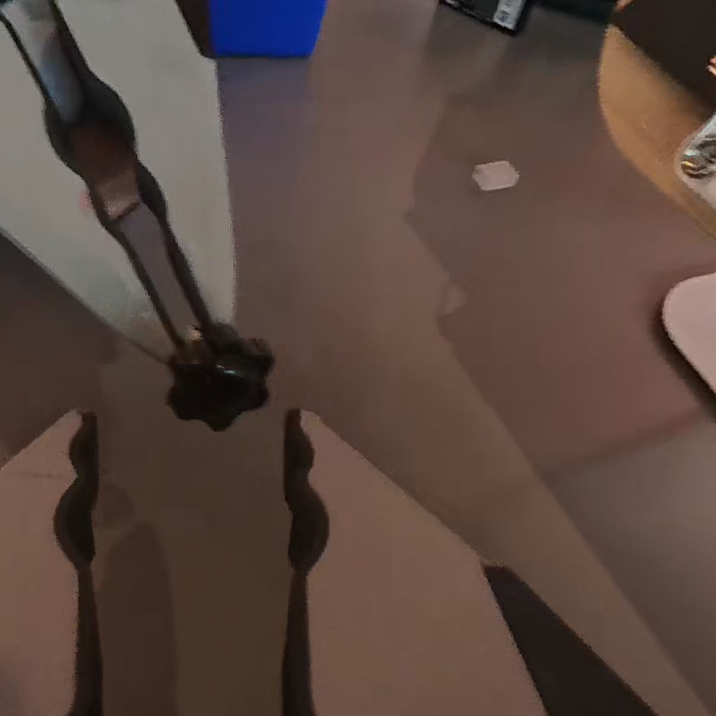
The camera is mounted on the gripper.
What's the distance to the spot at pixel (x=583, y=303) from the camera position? 32.6 cm
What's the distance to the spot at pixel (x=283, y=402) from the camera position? 26.1 cm
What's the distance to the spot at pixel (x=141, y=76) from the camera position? 16.5 cm
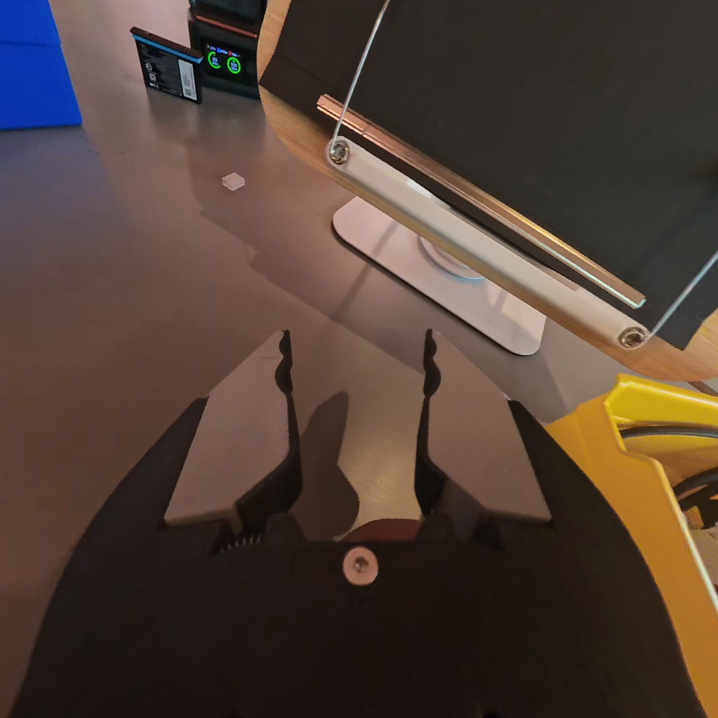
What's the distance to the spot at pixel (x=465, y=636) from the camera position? 4.2 cm
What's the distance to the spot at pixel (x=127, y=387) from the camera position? 16.1 cm
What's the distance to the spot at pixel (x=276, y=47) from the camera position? 16.9 cm
